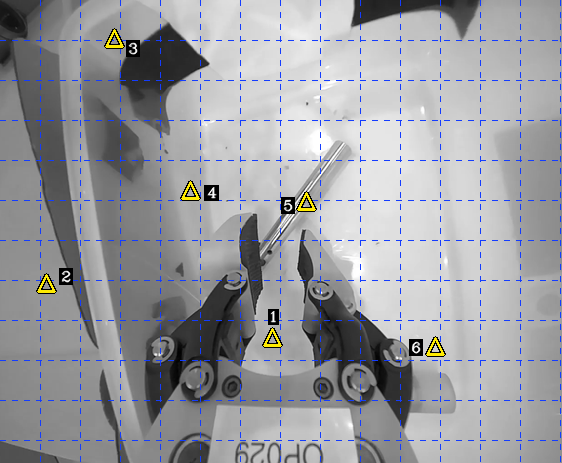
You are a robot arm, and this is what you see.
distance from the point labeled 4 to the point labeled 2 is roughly 13.8 centimeters
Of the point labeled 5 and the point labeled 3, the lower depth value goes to the point labeled 3.
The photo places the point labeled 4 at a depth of 17.0 centimeters.
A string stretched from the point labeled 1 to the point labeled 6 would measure 11.9 centimeters.
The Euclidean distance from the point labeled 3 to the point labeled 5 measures 13.9 centimeters.
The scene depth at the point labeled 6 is 15.2 centimeters.
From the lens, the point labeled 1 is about 17.2 centimeters away.
